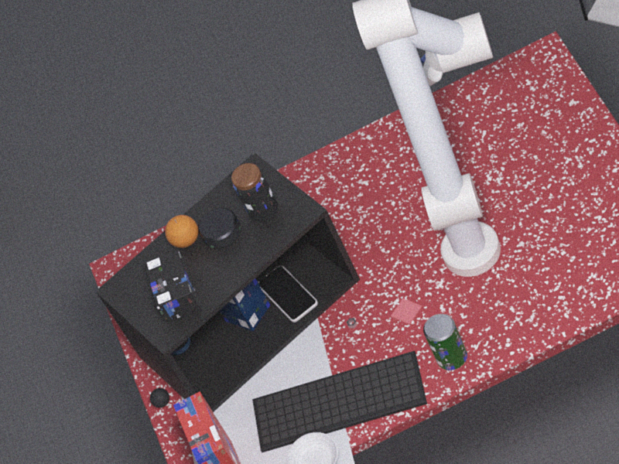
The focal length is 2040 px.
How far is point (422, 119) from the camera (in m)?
4.030
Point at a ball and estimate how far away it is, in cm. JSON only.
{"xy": [159, 397], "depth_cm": 433.0}
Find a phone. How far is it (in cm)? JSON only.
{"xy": [287, 294], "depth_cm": 441.2}
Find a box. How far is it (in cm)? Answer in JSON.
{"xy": [205, 432], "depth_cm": 404.2}
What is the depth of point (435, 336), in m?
4.115
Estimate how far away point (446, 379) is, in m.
4.195
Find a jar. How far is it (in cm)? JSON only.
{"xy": [254, 192], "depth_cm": 415.2}
